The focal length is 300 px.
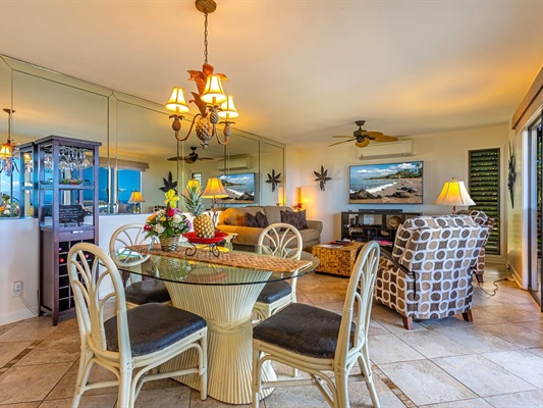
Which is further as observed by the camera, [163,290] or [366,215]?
[366,215]

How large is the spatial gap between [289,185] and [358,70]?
4.28m

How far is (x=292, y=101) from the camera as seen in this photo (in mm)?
3915

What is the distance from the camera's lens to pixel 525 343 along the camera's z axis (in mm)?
2422

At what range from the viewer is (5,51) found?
102 inches

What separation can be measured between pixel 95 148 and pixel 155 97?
45.9 inches

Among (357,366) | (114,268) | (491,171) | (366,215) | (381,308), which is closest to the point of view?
(114,268)

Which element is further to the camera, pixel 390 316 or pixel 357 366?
pixel 390 316

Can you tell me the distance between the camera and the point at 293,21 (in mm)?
2181

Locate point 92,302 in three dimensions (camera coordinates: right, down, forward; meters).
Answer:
(-0.82, 0.45, 1.33)

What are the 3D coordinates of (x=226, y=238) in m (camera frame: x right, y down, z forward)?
(-0.39, 0.29, 2.56)

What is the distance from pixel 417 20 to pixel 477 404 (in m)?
2.50

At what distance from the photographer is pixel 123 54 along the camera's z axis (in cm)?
263

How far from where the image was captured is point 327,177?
23.3 ft

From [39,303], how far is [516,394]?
3.84 metres

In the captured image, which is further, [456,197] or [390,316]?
[456,197]

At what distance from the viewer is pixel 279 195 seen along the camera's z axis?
6.89 metres

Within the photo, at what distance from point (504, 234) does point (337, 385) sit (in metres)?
5.57

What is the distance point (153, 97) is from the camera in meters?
3.78

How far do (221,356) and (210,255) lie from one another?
2.05 ft

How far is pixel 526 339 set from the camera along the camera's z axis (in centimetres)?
249

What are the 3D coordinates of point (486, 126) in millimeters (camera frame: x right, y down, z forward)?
(3863, -1386, 5476)

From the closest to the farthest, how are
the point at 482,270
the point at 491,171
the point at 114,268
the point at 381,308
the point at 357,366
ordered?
the point at 114,268, the point at 357,366, the point at 381,308, the point at 482,270, the point at 491,171
